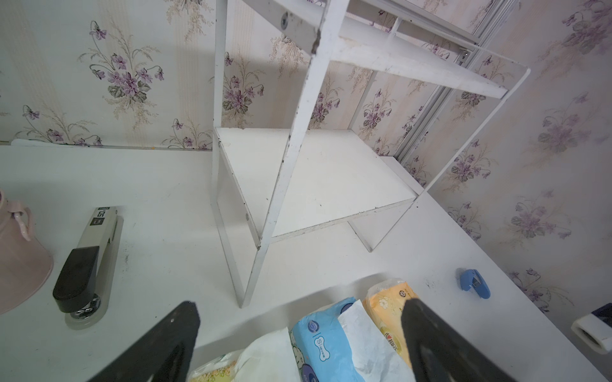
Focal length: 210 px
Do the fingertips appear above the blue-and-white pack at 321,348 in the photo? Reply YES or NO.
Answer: YES
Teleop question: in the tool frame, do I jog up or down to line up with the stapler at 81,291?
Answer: down
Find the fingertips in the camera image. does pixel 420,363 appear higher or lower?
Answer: lower
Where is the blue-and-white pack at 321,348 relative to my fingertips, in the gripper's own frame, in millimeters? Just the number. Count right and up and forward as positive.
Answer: [24, -191, 88]
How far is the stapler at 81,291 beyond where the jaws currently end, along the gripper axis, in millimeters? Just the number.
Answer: 97
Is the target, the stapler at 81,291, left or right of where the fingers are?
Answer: left
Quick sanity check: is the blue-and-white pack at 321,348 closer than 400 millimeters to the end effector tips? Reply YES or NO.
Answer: YES
